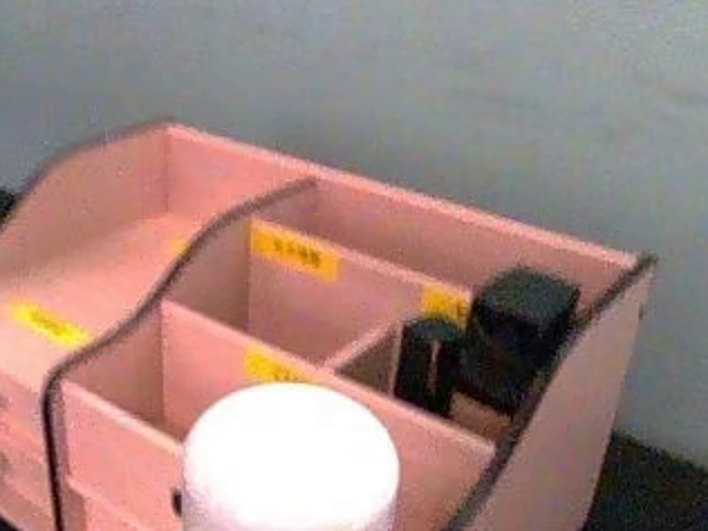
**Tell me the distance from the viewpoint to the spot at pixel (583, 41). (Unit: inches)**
Looks like 18.0 in.

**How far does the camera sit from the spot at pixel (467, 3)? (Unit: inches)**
It's roughly 19.0 in from the lens.

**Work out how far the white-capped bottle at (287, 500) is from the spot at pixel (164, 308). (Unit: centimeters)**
It's about 26.2 cm.

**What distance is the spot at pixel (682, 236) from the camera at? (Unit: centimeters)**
Looks like 46.3 cm.

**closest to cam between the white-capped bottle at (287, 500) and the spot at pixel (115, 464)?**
That would be the white-capped bottle at (287, 500).

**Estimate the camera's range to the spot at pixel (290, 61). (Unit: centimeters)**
Maybe 55.7 cm.

